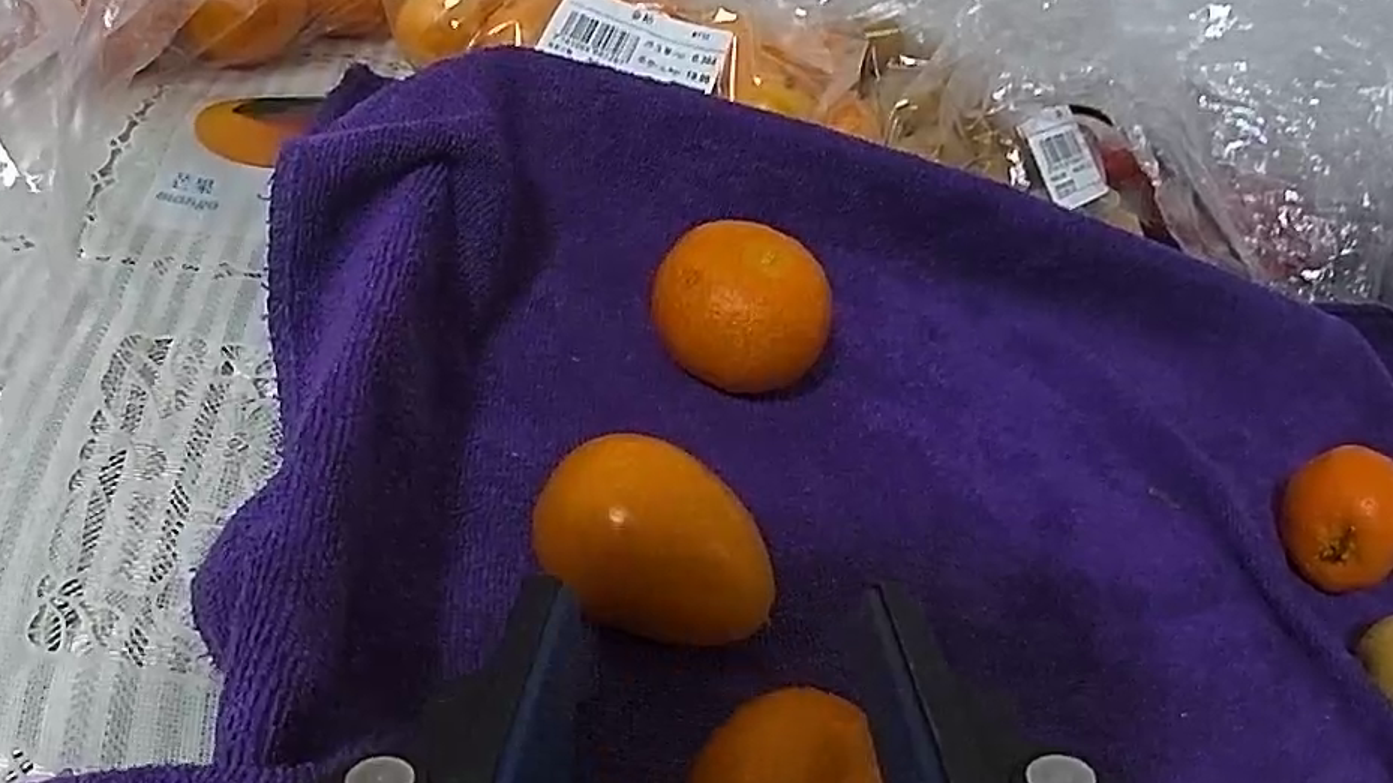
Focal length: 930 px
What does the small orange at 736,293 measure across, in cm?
about 4.0 cm

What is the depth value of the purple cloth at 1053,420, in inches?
about 9.5 in

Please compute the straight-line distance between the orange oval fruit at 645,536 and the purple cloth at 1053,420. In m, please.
about 0.144 m

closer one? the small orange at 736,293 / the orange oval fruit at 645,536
the orange oval fruit

